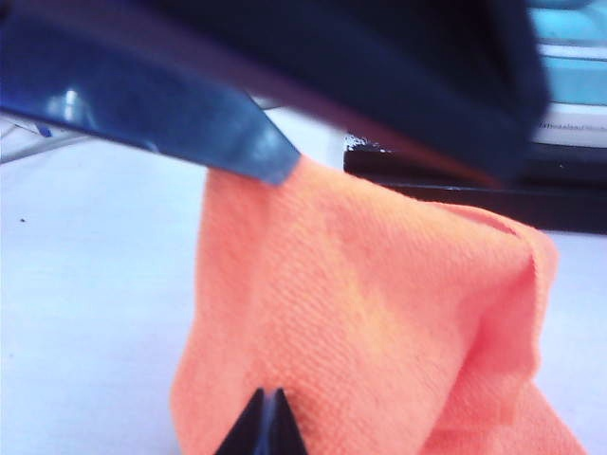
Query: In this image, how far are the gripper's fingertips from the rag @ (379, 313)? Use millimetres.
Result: Approx. 50 mm.
